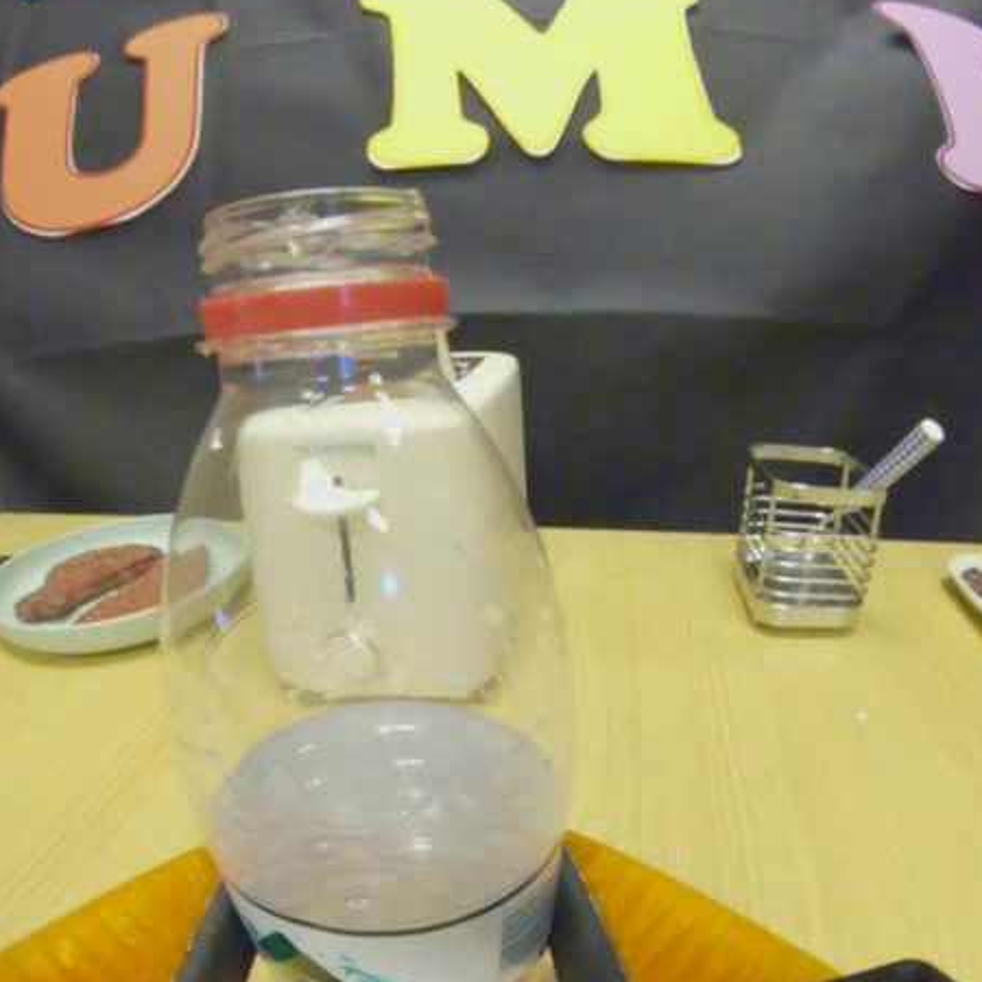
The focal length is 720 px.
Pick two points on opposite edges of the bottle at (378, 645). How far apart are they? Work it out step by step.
Real size ≈ 5.8 cm
Edge pixels: (165, 674), (558, 621)
Size in the image = √((558 - 165)² + (674 - 621)²) = 397 px
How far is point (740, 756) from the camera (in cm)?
29.8
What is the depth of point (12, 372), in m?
0.761
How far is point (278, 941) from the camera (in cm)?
10.6
